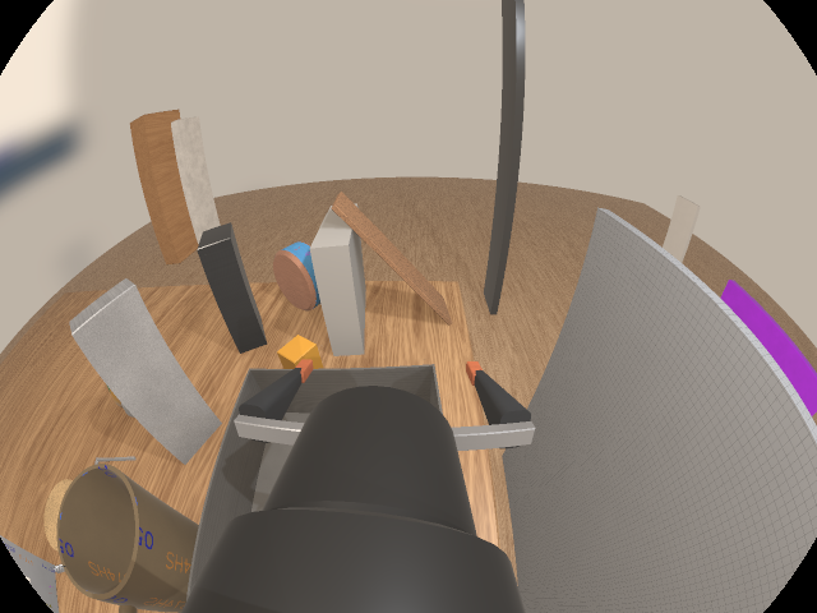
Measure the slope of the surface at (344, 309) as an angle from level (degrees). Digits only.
90
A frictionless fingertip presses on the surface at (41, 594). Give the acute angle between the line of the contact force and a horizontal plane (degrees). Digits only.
0
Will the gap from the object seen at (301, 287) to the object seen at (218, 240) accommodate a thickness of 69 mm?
no
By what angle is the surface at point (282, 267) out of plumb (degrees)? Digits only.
0
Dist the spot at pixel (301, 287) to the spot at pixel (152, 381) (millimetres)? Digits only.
205
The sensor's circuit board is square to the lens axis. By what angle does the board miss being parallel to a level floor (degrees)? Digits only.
54
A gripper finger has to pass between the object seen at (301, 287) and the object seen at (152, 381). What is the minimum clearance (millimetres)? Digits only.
170
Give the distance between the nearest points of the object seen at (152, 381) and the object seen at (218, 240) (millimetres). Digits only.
83
